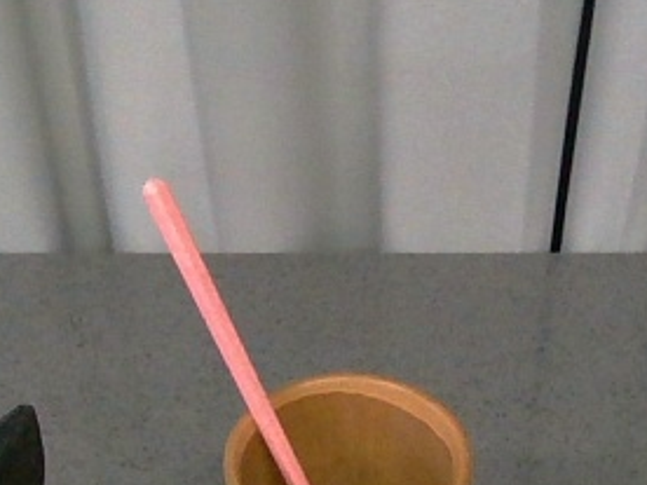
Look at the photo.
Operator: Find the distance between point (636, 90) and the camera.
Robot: roughly 59.8 cm
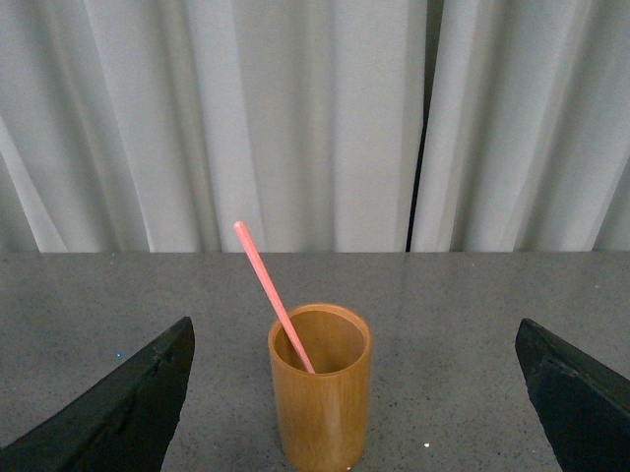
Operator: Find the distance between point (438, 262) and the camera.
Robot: roughly 64.1 cm
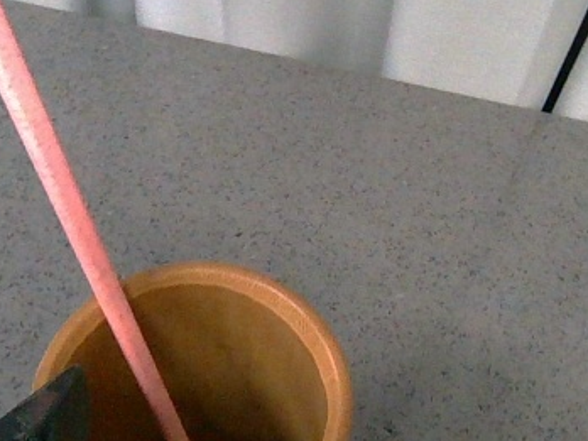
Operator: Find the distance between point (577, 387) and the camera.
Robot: roughly 32.9 cm
